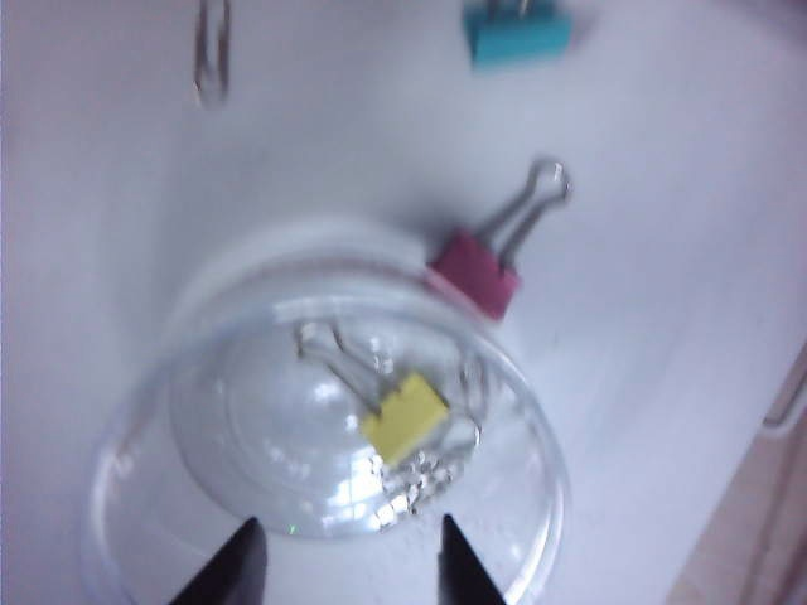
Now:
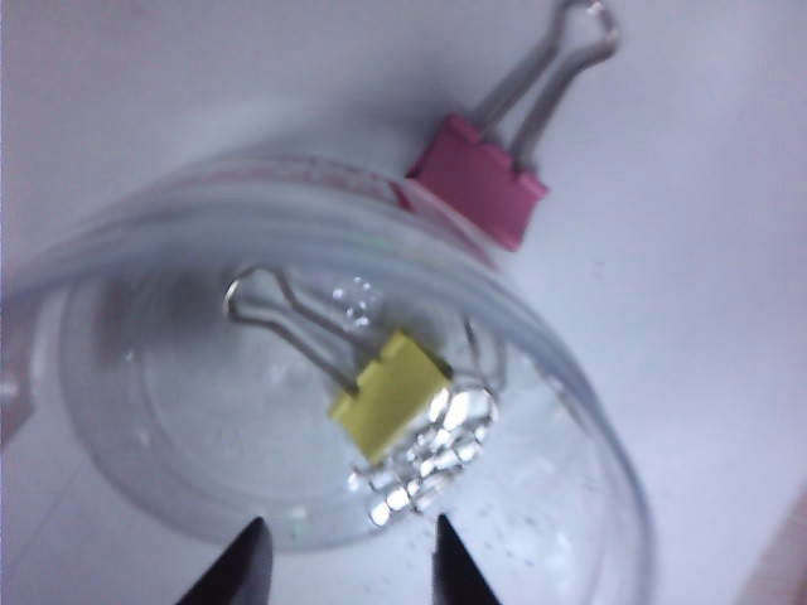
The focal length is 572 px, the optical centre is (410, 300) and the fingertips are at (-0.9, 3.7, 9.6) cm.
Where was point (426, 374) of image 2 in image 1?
[431, 404]
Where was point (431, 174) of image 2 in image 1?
[445, 267]
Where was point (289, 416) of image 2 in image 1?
[329, 429]
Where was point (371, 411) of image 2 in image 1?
[389, 429]
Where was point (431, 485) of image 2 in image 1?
[428, 494]
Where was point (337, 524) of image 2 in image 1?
[353, 519]
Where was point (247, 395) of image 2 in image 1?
[302, 412]
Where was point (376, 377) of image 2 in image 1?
[394, 403]
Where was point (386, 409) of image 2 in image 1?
[400, 428]
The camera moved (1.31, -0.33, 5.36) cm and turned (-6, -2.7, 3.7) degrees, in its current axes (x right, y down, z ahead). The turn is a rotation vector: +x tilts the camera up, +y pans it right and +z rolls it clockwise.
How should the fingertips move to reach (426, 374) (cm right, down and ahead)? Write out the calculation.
Match in image 1: (431, 404)
Lens distortion: small
Without the rotation = (431, 404) rotated by (6, 2.7, -3.7) degrees = (462, 341)
Shift in x = 462 - 426 = 36 px
Pixels from centre = 462 - 410 = 52 px
Depth = (focal length × move right - pixels from centre × move ahead) / shift = (572 × 1.31 - 52 × 5.36) / 36 = (749.32 - 278.72) / 36 = 470.6 / 36 = 13.1 cm
Right of the camera = (x - centre x) × depth / focal length = (426 - 410) × 13.1 / 572 = 0.4 cm
Down from the camera = (y - centre y) × depth / focal length = (374 - 300) × 13.1 / 572 = 1.7 cm
From the fingertips = (right, down, depth) - fingertips = (0.4, 1.7, 13.1) - (-0.9, 3.7, 9.6) = (1.3, -2.0, 3.5) cm
Between the fingers? no
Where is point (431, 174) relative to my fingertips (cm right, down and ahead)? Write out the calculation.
Match in image 1: (445, 267)
Lens distortion: small
Without the rotation = (445, 267) rotated by (6, 2.7, -3.7) degrees = (469, 203)
Shift in x = 469 - 431 = 38 px
Pixels from centre = 469 - 410 = 59 px
Depth = (focal length × move right - pixels from centre × move ahead) / shift = (572 × 1.31 - 59 × 5.36) / 38 = (749.32 - 316.24) / 38 = 433.08 / 38 = 11.4 cm
Right of the camera = (x - centre x) × depth / focal length = (431 - 410) × 11.4 / 572 = 0.4 cm
Down from the camera = (y - centre y) × depth / focal length = (174 - 300) × 11.4 / 572 = -2.5 cm
From the fingertips = (right, down, depth) - fingertips = (0.4, -2.5, 11.4) - (-0.9, 3.7, 9.6) = (1.3, -6.2, 1.8) cm
Between the fingers? no
